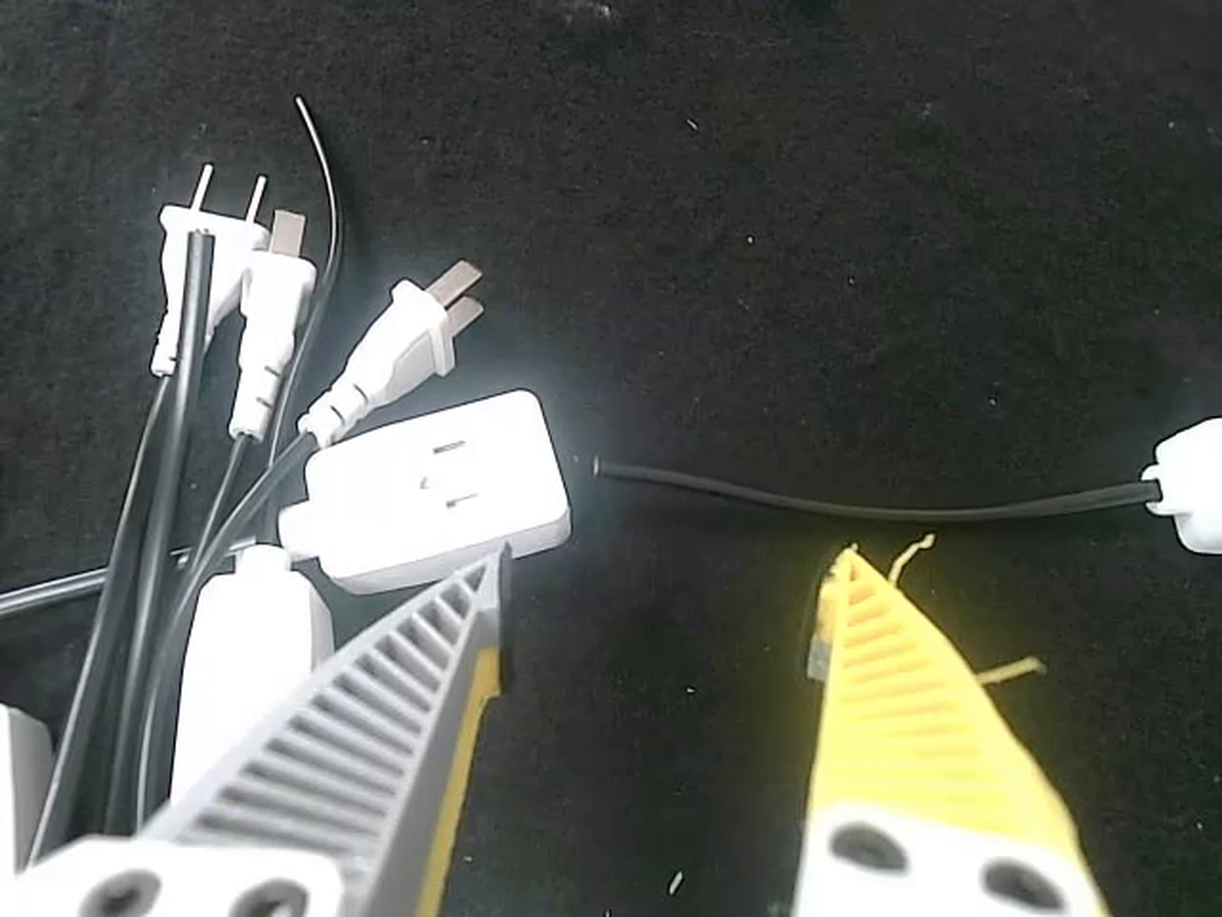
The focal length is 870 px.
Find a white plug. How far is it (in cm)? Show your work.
Position in the image: (413, 497)
Edge pixels: (281, 538), (555, 463)
Apparent span = √((555 − 281)² + (538 − 463)²) = 284 px
True span ≈ 5.5 cm
Distance = focal length × true span / apparent span = 870 × 5.5 / 284 = 16.8 cm
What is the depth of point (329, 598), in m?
0.180
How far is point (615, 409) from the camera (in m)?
0.208
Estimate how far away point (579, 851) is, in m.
0.167
